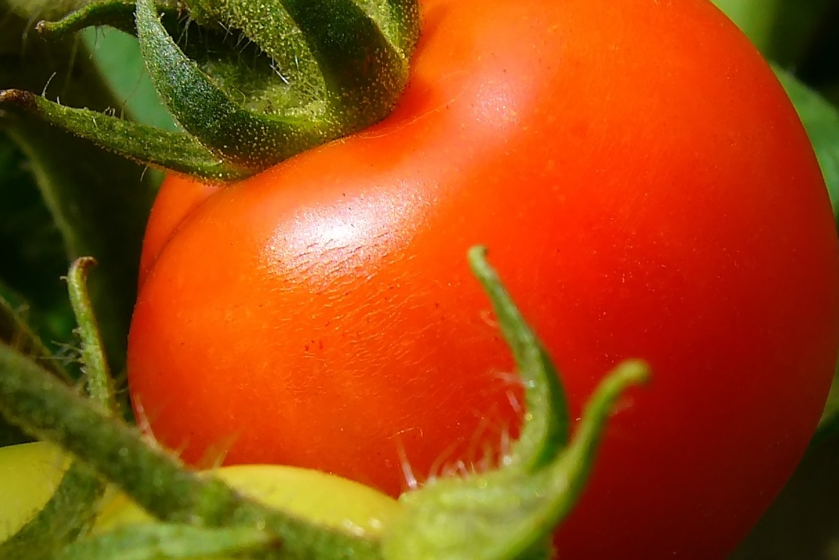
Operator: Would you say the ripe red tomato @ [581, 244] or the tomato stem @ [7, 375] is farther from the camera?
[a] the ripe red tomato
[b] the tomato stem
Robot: a
